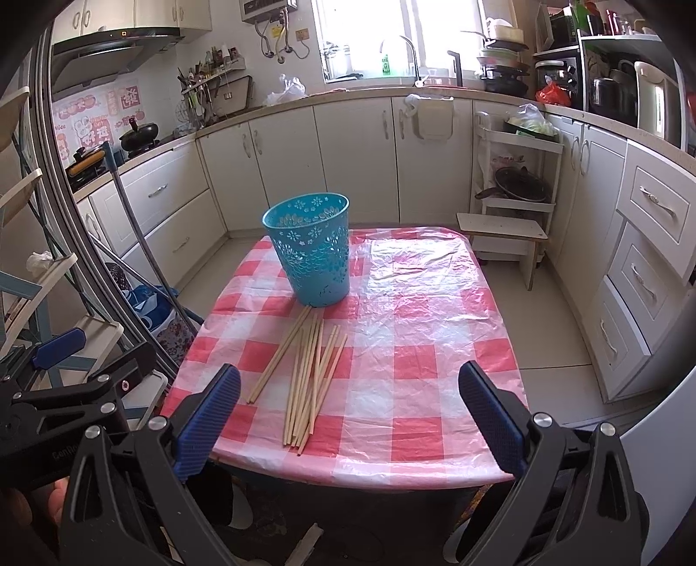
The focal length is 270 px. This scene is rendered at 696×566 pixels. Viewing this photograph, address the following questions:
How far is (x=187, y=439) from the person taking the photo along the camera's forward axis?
0.066 m

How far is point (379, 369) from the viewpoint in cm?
34.1

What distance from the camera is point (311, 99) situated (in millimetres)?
1023

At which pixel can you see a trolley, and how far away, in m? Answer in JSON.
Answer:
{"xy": [525, 140], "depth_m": 0.734}

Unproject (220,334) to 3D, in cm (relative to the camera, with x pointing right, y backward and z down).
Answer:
(-22.1, -41.8, 7.3)

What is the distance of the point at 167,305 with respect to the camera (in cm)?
76.0

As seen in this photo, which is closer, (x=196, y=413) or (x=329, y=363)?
(x=196, y=413)

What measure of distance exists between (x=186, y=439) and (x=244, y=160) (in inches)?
60.91

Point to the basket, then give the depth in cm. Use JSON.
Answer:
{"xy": [311, 253], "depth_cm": 37.4}

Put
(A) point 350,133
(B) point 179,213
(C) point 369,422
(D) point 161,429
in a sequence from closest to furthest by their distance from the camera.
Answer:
(D) point 161,429 < (C) point 369,422 < (A) point 350,133 < (B) point 179,213

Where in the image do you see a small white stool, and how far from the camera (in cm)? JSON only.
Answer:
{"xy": [505, 235], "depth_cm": 88.2}

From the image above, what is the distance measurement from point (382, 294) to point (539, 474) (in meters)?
0.413

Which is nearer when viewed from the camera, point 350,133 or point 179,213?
point 350,133

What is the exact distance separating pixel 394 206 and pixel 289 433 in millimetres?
1252

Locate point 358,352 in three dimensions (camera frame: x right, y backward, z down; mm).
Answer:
(13, -368, 85)

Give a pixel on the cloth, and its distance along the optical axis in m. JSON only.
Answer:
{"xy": [435, 348], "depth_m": 0.353}

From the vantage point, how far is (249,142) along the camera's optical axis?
3.979 feet

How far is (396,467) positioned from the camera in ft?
0.761

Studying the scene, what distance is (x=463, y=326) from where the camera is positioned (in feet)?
1.224

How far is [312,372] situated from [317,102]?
1.216 meters

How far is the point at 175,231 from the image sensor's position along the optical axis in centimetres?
119.2
